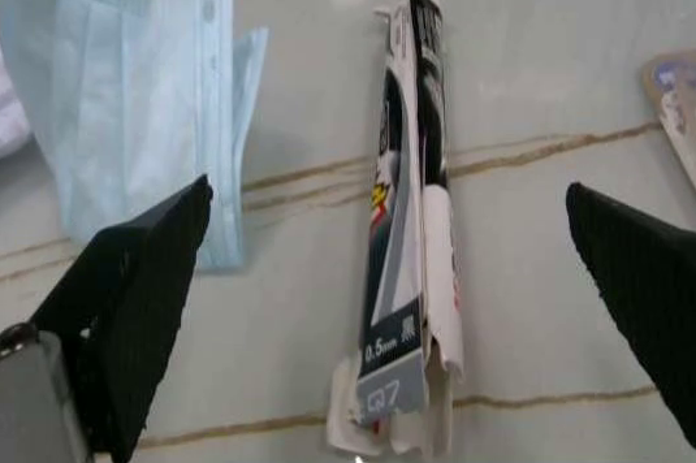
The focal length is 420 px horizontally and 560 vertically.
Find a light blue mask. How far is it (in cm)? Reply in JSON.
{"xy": [115, 92], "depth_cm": 16.8}
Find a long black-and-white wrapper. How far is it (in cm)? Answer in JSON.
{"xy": [413, 197], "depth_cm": 14.6}
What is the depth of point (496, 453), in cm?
12.6
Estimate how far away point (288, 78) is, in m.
0.243
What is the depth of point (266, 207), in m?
0.188
